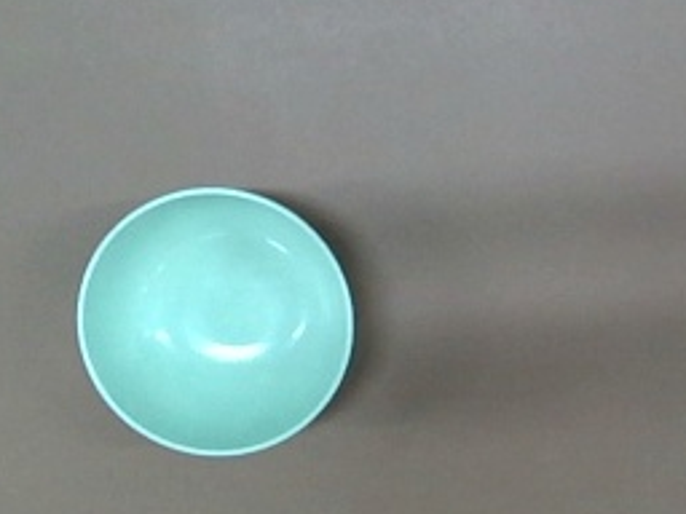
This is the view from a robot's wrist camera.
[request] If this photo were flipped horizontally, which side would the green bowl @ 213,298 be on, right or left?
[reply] right
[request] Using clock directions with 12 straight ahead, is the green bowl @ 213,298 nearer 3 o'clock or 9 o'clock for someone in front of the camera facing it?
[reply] 3 o'clock
